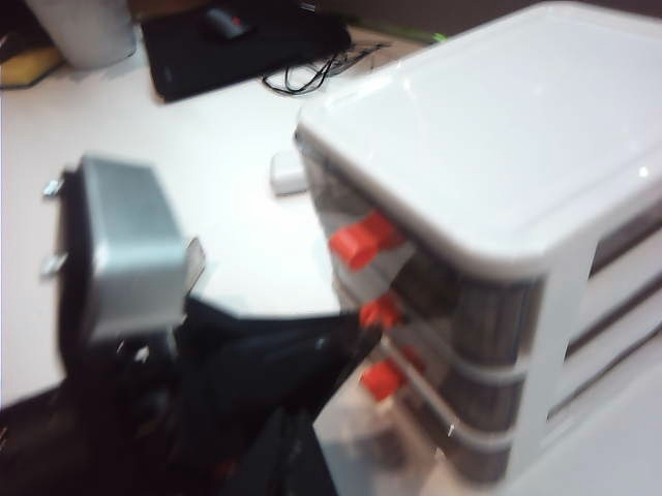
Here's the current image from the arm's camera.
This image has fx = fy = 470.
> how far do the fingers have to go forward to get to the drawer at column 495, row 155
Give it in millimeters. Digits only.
94
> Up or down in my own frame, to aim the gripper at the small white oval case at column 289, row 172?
down
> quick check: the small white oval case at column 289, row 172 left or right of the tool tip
left
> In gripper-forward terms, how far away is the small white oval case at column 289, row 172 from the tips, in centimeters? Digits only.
34.2
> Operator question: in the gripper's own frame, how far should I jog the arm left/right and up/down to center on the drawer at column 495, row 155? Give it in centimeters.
right by 6.2, up by 2.4
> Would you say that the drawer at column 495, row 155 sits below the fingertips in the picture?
no
